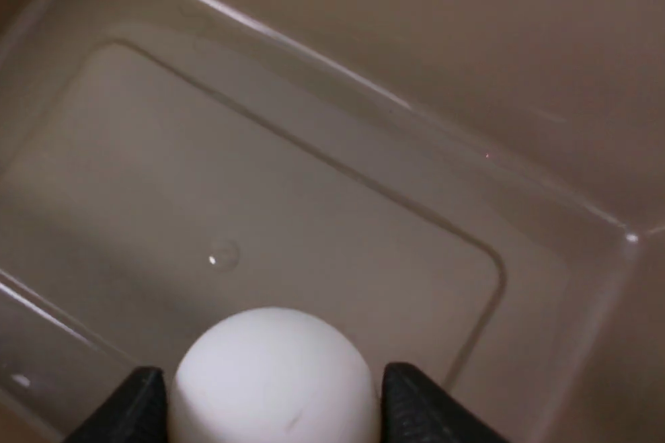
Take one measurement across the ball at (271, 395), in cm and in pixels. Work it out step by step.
Actual size ≈ 3.7 cm
Edge pixels: (170, 395), (376, 395)
Size in the image = 376 - 170 = 206 px
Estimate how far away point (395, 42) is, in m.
0.216
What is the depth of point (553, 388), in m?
0.205
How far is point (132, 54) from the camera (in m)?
0.248
